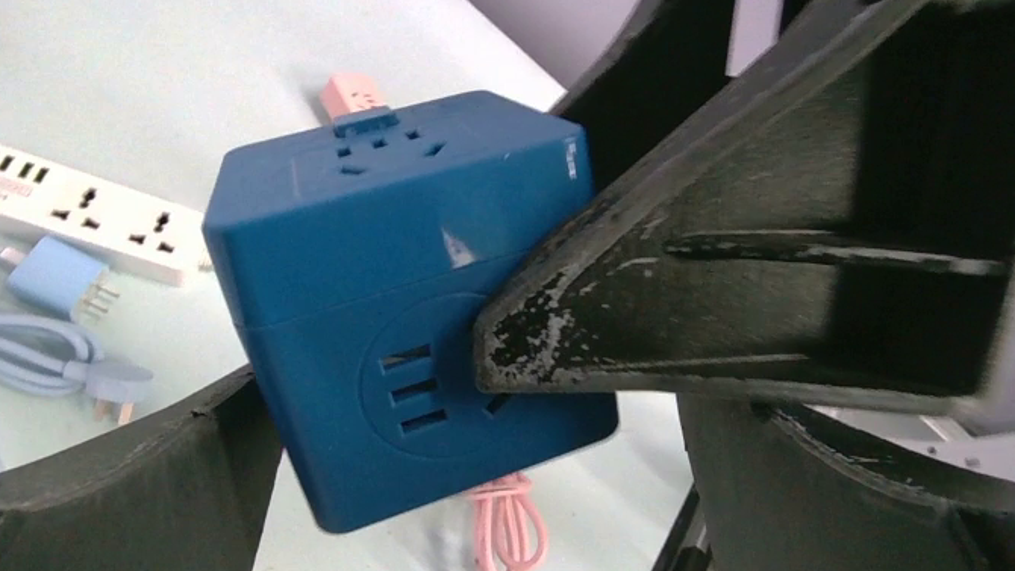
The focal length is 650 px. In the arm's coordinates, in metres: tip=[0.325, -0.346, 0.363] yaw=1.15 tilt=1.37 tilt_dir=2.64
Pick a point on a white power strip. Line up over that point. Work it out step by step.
White power strip: at (15, 193)
Where the gripper would land: (484, 369)
Offset right in the image ~ -0.211 m
Offset up in the image ~ 0.202 m
Image right, in the arm's axes = (cos(yaw), sin(yaw)) = (cos(1.15), sin(1.15)) = (0.408, 0.913)
Image up, in the arm's axes = (-sin(yaw), cos(yaw)) = (-0.913, 0.408)
Move = offset right * image right + offset up * image up = -0.211 * (0.408, 0.913) + 0.202 * (-0.913, 0.408) = (-0.271, -0.110) m
Target = tip + move = (0.325, -0.346) + (-0.271, -0.110) = (0.054, -0.456) m
Length of the move = sqrt((-0.271)**2 + (-0.110)**2) = 0.292 m
Already lined up (within 0.02 m)? 0.292 >= 0.02, so no
